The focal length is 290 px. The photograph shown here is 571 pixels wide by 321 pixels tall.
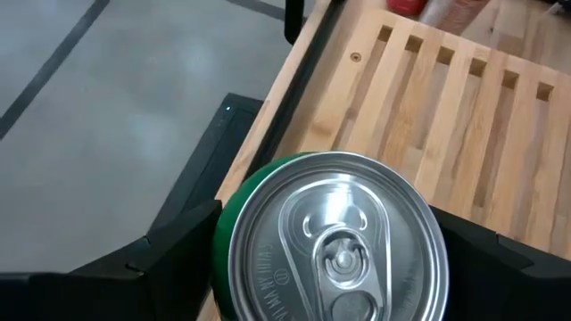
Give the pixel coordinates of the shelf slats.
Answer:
[455, 116]

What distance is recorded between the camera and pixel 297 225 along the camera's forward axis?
2.99 inches

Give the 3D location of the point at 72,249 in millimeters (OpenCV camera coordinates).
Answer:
(-876, 352, 1166)

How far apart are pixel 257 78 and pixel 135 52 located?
639mm

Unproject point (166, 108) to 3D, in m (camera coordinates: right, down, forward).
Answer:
(-0.568, -0.256, 1.352)

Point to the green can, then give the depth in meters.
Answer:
(328,240), 0.073 meters

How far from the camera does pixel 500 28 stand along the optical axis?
1.460ft

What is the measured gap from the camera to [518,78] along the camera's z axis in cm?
23.0

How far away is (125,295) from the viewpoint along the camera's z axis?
52 mm

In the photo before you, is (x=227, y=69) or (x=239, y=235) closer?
(x=239, y=235)

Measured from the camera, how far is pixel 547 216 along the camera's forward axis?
0.648 ft

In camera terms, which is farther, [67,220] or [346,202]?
[67,220]

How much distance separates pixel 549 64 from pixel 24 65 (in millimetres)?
1982

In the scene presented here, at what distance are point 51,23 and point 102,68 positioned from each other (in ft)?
1.341

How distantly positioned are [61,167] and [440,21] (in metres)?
1.509

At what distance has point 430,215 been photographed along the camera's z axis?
7.8cm

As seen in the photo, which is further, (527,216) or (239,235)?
(527,216)

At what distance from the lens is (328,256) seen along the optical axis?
2.85 inches

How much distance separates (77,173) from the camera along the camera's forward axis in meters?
1.259
